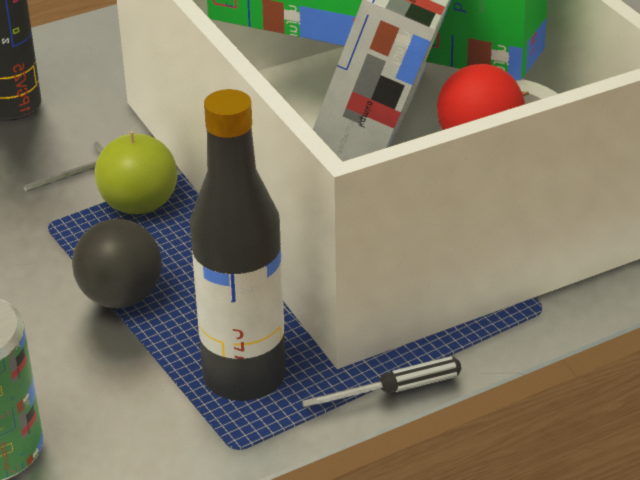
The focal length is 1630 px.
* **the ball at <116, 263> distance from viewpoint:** 118.7 centimetres
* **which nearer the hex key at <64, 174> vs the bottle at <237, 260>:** The bottle
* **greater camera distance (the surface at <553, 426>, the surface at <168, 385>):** The surface at <553, 426>
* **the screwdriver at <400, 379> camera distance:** 114.4 centimetres
